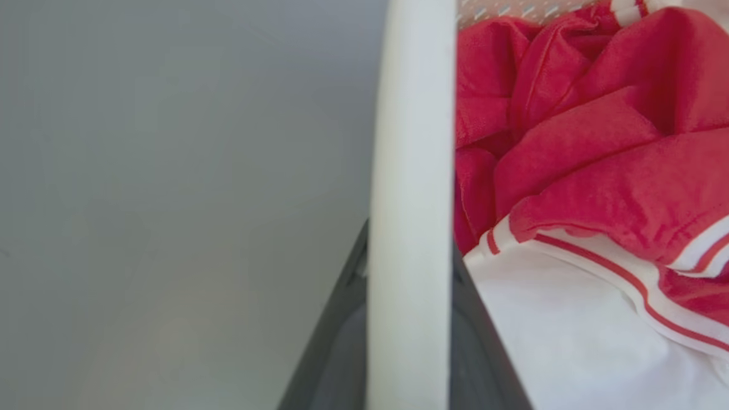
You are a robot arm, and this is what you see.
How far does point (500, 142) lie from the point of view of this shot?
Depth: 0.172 metres.
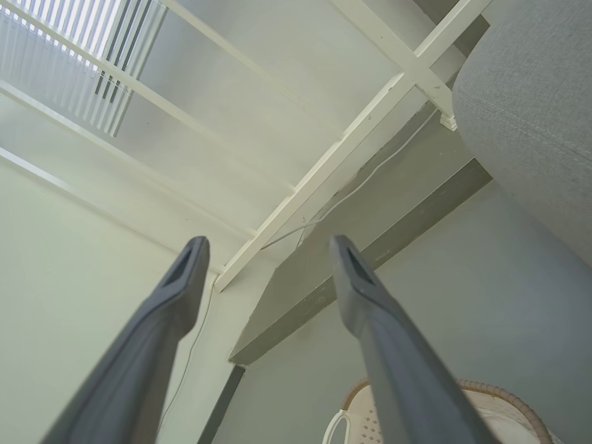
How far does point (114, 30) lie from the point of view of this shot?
Depth: 0.639 metres.
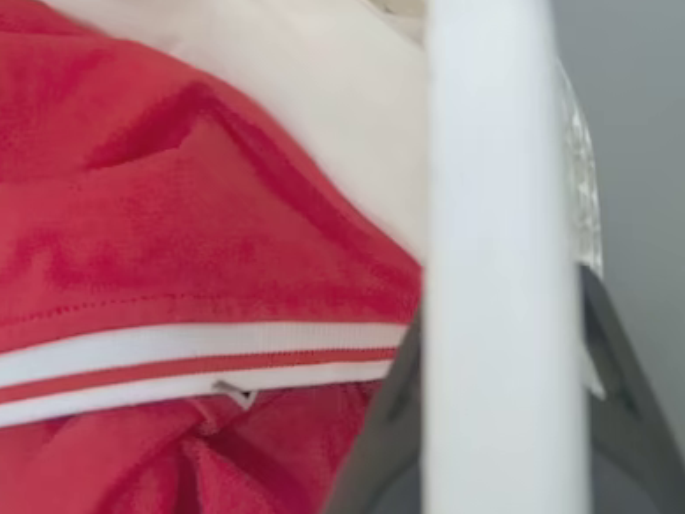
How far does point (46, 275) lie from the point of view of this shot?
Depth: 0.177 metres.
